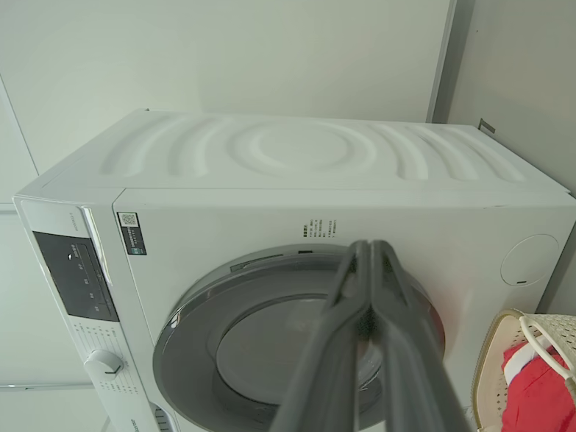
Q: Estimate the distance that separates the point at [443, 82] and the point at [407, 218]. Give it in millimeters.
A: 656
Q: Ranking the point at [407, 218] and the point at [103, 1] by distance from the camera, which comes out farther?
A: point at [103, 1]
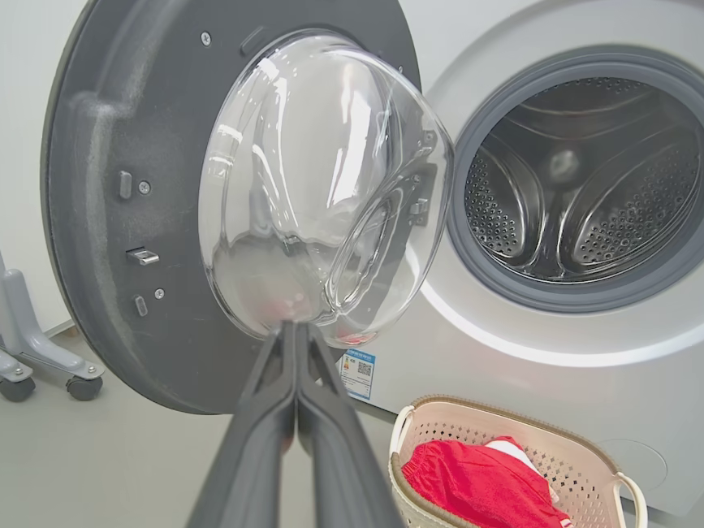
Q: Estimate the distance that separates the point at [674, 400] and the point at [31, 35]. Give it in millimeters.
A: 1156
Q: Ranking the point at [74, 469] and the point at [31, 35] by distance from the camera, which comes out farther?
A: point at [31, 35]
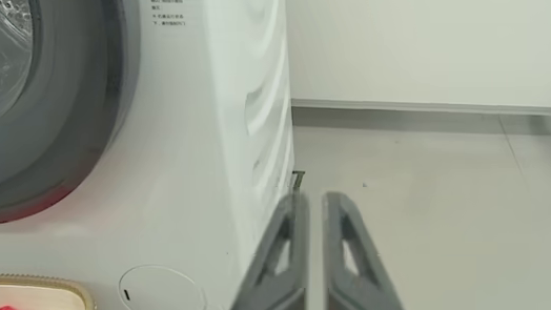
Q: Estimate the distance that separates the point at [37, 198] and the point at [391, 179]. Give it in millimeters.
A: 669
Q: Ranking the point at [366, 174] and the point at [84, 228] by distance from the camera, which comes out farther?
A: point at [366, 174]
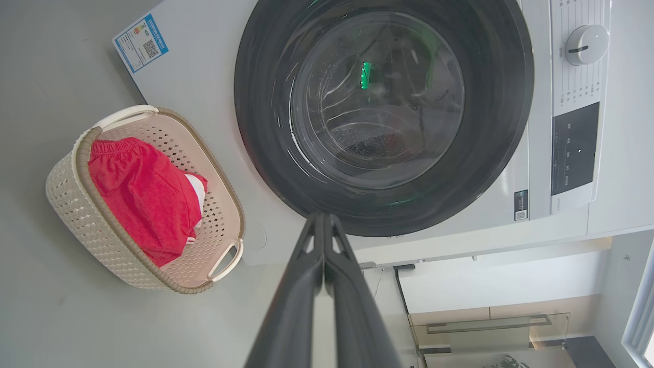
Q: Estimate the distance that separates the point at [351, 175] and the point at [69, 235]. Give it in millimeters.
A: 466
Q: Ranking the point at [69, 235] and the point at [98, 40] by distance from the camera, which comes out farther?
A: point at [98, 40]
